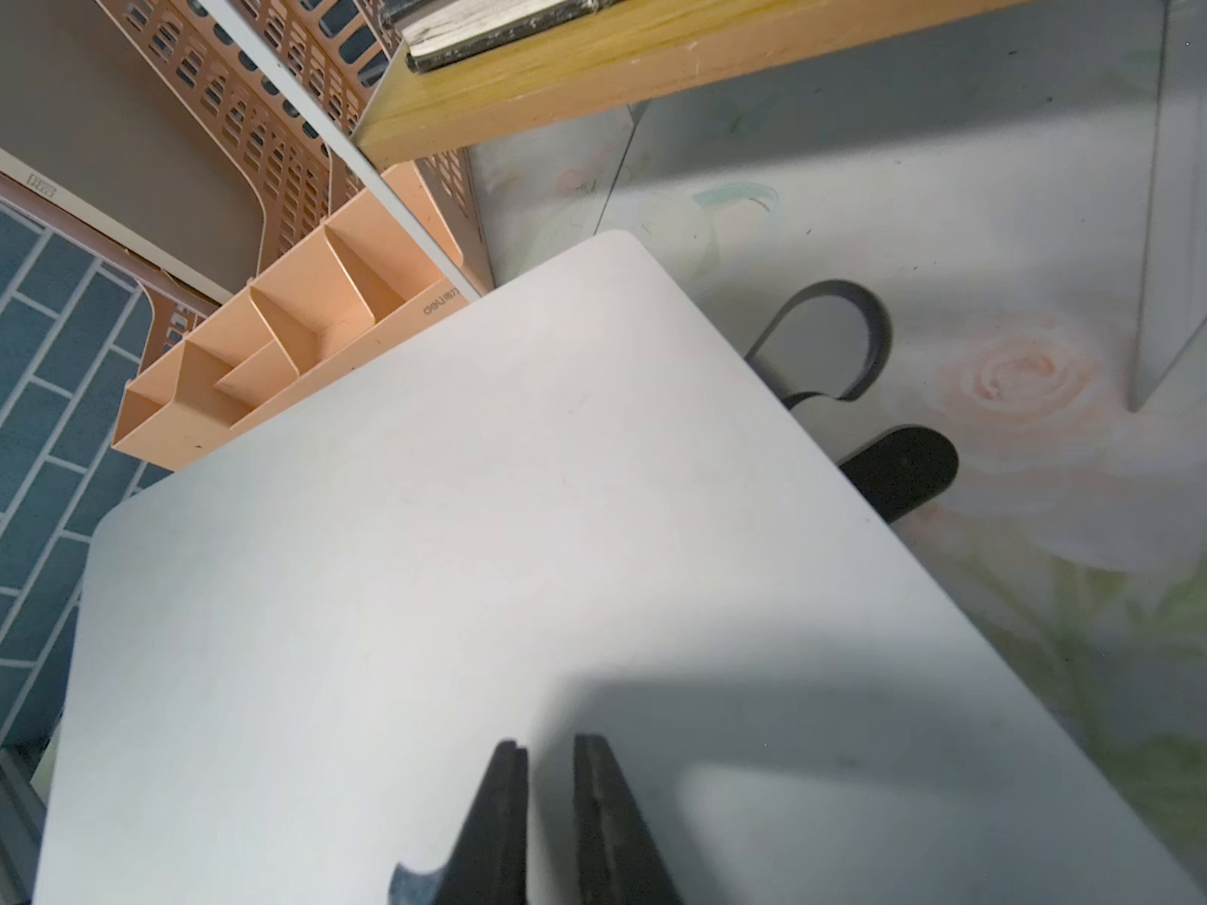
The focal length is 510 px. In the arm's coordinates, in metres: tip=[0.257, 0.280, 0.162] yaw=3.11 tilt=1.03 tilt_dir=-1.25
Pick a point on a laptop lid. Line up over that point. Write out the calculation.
Laptop lid: pixel (435, 566)
Going straight down, the gripper lands at: (563, 759)
Gap right in the picture: about -0.038 m
Gap up in the picture: about 0.042 m
Picture right, in the arm's axes = (cos(yaw), sin(yaw)) = (cos(3.11), sin(3.11)) = (-1.000, 0.032)
Picture up, in the arm's axes = (-sin(yaw), cos(yaw)) = (-0.032, -1.000)
Move = gap right * picture right + gap up * picture up = -0.038 * (-1.000, 0.032) + 0.042 * (-0.032, -1.000) = (0.037, -0.043) m
Target = tip + move = (0.257, 0.280) + (0.037, -0.043) = (0.294, 0.237) m
Distance to move = sqrt(0.037^2 + (-0.043)^2) = 0.057 m
Lined up before the move (within 0.02 m)? 0.057 >= 0.02, so no
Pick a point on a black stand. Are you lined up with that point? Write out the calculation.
Black stand: pixel (900, 470)
Going straight down, the gripper lands at: (563, 759)
Gap right in the picture: about 0.091 m
Gap up in the picture: about 0.103 m
Picture right, in the arm's axes = (cos(yaw), sin(yaw)) = (cos(3.11), sin(3.11)) = (-1.000, 0.032)
Picture up, in the arm's axes = (-sin(yaw), cos(yaw)) = (-0.032, -1.000)
Move = gap right * picture right + gap up * picture up = 0.091 * (-1.000, 0.032) + 0.103 * (-0.032, -1.000) = (-0.094, -0.100) m
Target = tip + move = (0.257, 0.280) + (-0.094, -0.100) = (0.163, 0.180) m
Distance to move = sqrt((-0.094)^2 + (-0.100)^2) = 0.137 m
Lined up (within 0.02 m)? 0.137 >= 0.02, so no
